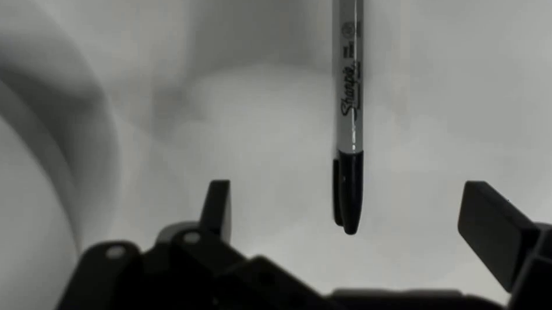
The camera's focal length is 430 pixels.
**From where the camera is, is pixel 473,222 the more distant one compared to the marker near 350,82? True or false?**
False

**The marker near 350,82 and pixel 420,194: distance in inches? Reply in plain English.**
The segment joining the marker near 350,82 and pixel 420,194 has a length of 3.4 in.

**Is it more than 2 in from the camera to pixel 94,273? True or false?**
True

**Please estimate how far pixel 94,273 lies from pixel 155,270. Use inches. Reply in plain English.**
The direct distance between pixel 94,273 and pixel 155,270 works out to 0.6 in.

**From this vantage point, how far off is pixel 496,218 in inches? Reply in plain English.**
The depth of pixel 496,218 is 5.4 in.

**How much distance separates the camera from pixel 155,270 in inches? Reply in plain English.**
The camera sees pixel 155,270 at a depth of 4.3 in.

